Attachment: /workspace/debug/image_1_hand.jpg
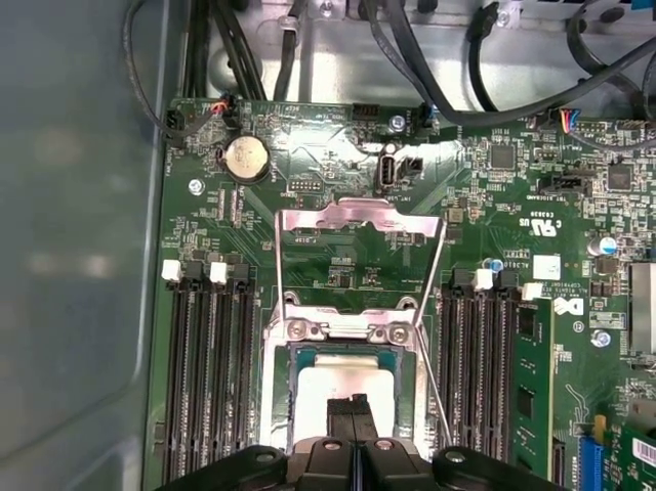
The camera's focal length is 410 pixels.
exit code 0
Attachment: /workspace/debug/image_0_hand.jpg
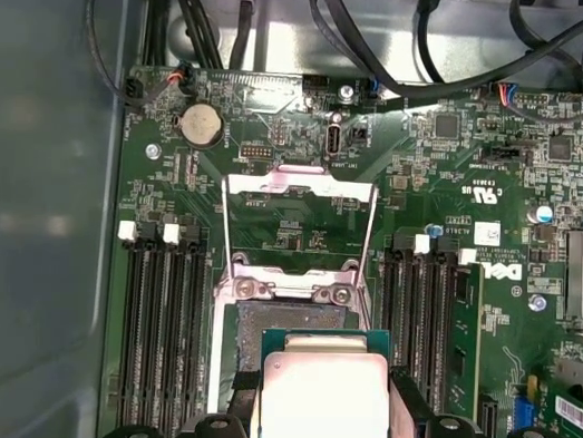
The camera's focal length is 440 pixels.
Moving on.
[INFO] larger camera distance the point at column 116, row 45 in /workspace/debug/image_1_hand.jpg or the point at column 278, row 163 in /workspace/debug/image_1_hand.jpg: point at column 278, row 163 in /workspace/debug/image_1_hand.jpg
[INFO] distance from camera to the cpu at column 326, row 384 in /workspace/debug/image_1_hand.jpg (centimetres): 18.0
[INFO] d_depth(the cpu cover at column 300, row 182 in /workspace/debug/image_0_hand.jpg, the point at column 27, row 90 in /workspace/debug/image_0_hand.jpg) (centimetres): 7.2
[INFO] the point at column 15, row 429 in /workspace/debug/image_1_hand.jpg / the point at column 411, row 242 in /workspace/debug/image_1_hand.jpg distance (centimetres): 15.9
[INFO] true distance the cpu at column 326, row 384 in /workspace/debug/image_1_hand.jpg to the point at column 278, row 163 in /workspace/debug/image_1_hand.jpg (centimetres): 10.4
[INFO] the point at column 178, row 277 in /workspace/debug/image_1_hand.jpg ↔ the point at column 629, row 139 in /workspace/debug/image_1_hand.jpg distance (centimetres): 22.5
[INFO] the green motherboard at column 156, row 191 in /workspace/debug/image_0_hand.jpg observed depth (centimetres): 22.0
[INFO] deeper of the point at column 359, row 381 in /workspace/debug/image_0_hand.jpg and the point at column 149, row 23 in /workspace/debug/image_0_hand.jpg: point at column 149, row 23 in /workspace/debug/image_0_hand.jpg
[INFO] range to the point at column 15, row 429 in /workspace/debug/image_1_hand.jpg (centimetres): 10.9
